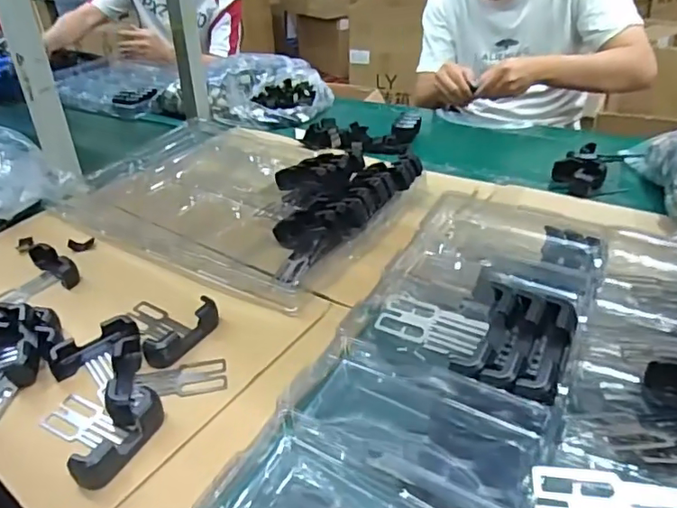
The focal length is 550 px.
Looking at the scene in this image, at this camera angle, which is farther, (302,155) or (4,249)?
(302,155)

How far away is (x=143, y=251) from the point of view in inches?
28.64

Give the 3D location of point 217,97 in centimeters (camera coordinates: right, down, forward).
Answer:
(-27.6, -35.1, 119.7)

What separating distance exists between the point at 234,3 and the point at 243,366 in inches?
56.98

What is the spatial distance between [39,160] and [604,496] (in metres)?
0.88

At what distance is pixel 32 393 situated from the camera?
0.55 meters

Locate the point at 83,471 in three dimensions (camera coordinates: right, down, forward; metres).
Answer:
(-0.218, 0.184, 0.443)

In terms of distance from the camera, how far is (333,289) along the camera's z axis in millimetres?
672

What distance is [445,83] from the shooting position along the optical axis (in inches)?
46.20

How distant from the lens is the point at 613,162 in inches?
36.78

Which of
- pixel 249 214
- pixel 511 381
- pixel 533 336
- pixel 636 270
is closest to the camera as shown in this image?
pixel 511 381

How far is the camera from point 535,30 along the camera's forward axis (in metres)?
1.34

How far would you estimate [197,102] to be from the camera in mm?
1114

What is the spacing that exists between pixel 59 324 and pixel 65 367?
70 millimetres

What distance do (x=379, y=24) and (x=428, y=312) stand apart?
7.053 ft

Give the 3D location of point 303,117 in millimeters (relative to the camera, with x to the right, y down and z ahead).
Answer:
(-81, -292, 1162)

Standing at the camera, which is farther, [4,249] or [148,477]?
[4,249]

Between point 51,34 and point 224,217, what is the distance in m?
1.06

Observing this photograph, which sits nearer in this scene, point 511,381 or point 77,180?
point 511,381

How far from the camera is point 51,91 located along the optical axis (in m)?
0.84

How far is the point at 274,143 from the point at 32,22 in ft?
1.45

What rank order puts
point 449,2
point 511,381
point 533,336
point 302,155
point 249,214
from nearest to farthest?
point 511,381 < point 533,336 < point 249,214 < point 302,155 < point 449,2

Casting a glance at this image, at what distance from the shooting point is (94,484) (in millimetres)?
446
